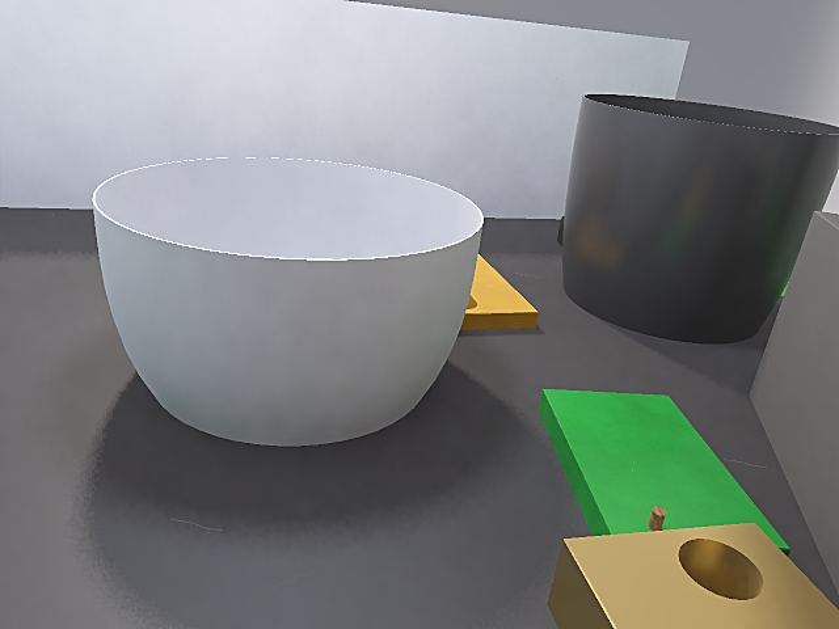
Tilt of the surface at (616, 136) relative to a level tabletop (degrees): 89
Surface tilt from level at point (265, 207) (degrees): 86
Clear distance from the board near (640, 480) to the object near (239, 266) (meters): 0.059
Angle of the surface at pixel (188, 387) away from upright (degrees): 14
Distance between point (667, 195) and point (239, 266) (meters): 0.320
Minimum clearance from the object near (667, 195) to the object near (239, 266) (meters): 0.141
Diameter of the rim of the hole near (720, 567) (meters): 0.029
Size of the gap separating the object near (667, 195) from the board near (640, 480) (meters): 0.121
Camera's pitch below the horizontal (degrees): 24
